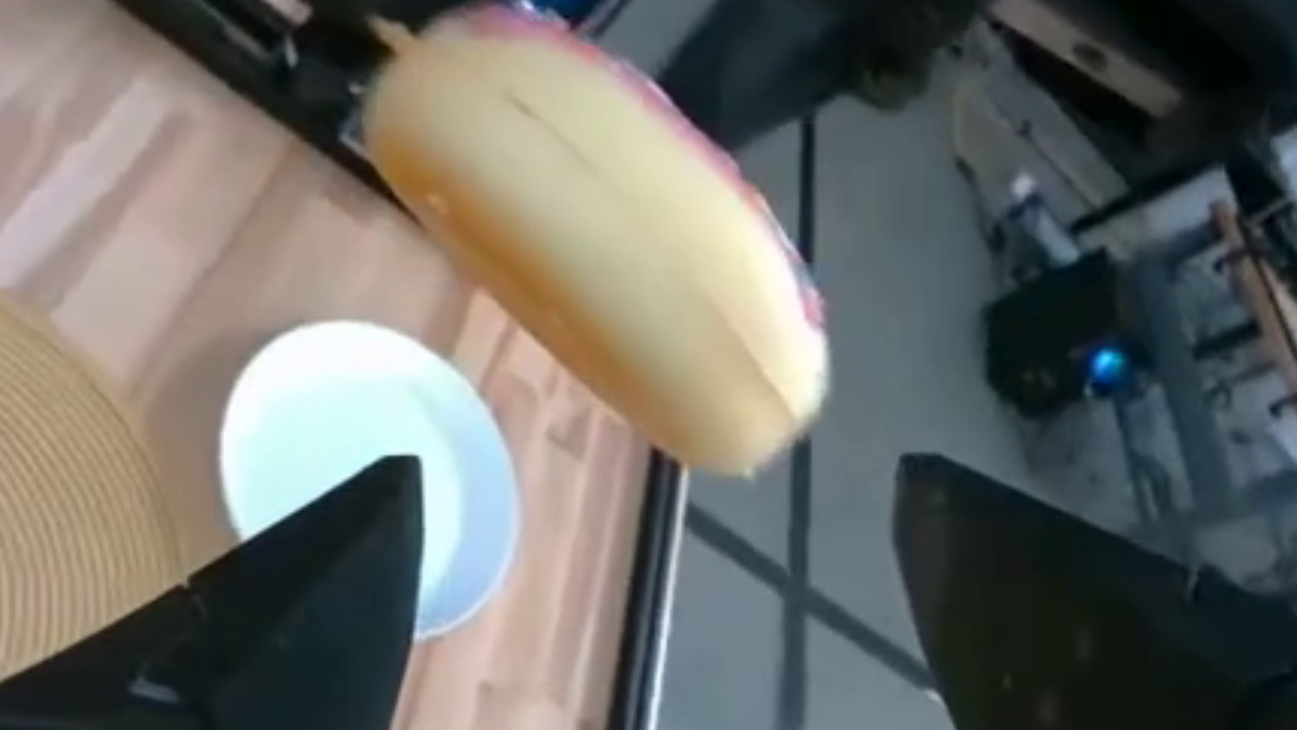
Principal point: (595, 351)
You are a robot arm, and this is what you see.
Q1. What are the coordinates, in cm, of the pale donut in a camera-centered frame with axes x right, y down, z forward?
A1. 0.0, -1.6, 11.9

